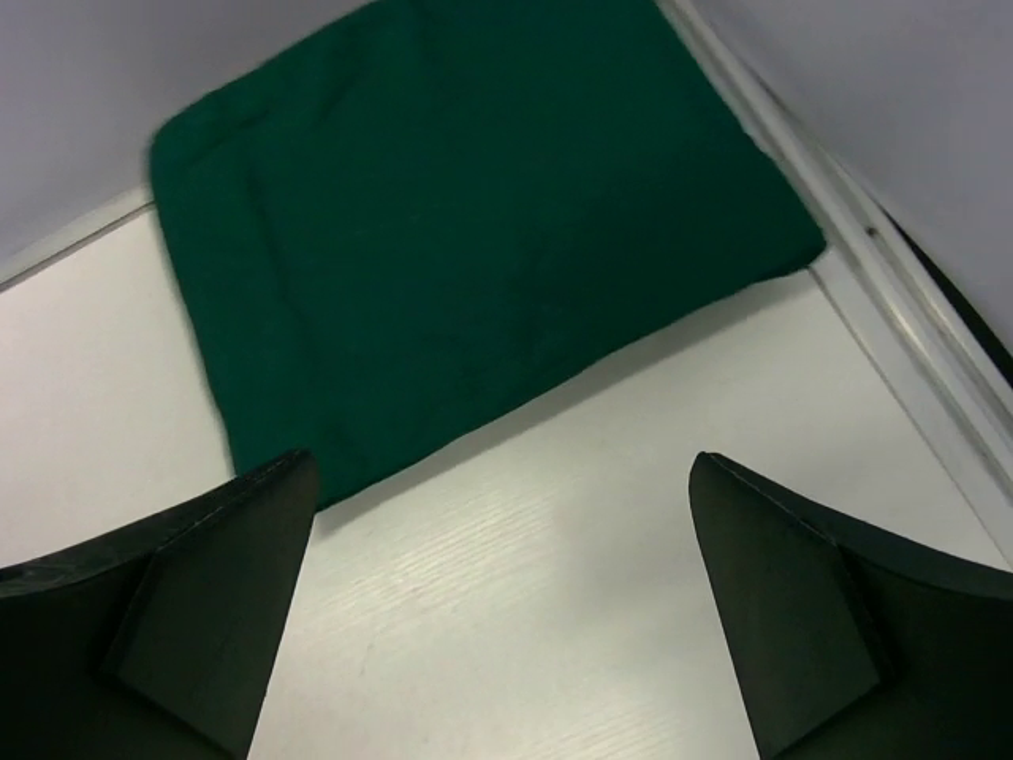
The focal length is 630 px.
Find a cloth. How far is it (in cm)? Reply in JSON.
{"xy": [455, 198], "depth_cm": 39.7}
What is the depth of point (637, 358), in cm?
42.1
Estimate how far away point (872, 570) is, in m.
0.075
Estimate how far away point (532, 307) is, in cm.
36.9
